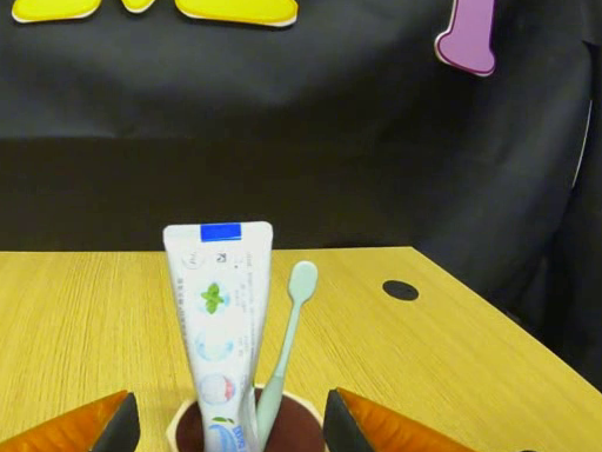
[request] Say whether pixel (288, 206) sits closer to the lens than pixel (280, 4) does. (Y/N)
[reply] N
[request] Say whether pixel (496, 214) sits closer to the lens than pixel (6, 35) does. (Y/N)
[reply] N
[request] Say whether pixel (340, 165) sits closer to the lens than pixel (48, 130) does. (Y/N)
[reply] N
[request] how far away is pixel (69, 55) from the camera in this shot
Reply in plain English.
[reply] Relative to the camera, pixel (69, 55) sits at a depth of 13.7in.
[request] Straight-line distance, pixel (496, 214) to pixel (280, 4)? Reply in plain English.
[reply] Pixel (496, 214) and pixel (280, 4) sit about 24.1in from each other.
